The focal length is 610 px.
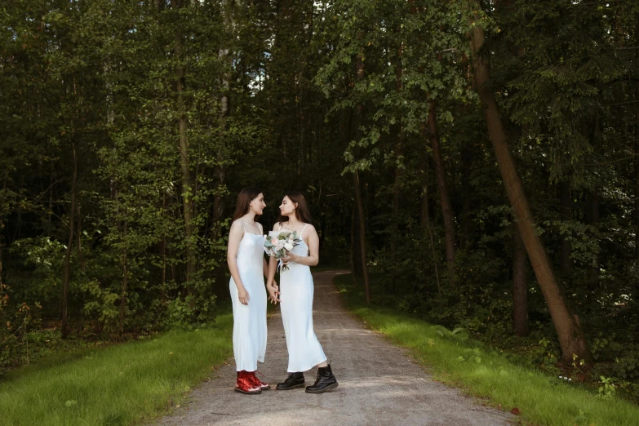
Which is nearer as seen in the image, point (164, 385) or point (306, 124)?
point (164, 385)

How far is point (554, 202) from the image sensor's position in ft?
55.8

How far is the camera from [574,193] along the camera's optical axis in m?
21.8

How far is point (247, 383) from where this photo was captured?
6.31 m

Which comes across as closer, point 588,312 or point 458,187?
point 588,312

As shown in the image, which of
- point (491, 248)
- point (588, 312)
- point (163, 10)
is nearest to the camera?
point (163, 10)

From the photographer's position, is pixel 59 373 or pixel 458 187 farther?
pixel 458 187

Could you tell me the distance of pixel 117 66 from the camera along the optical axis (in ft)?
47.5

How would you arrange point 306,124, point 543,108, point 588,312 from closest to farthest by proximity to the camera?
point 543,108 < point 588,312 < point 306,124

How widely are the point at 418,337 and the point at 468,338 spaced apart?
54.2 inches

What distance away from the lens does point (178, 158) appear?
13.8m

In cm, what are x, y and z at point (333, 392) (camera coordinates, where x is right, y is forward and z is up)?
(14, 635, -186)

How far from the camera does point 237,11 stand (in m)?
15.5

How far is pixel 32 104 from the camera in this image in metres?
15.4

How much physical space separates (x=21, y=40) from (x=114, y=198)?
172 inches

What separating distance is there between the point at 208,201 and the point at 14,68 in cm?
650

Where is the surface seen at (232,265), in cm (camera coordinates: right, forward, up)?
(-90, 638, -55)

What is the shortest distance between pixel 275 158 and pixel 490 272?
956 cm

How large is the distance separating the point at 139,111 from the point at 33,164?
9012 millimetres

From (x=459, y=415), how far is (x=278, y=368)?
10.7 ft

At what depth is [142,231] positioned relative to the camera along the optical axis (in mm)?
13797

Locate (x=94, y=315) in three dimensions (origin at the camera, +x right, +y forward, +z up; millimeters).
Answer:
(-6477, 17531, -2945)

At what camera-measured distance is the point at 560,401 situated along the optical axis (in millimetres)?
5641
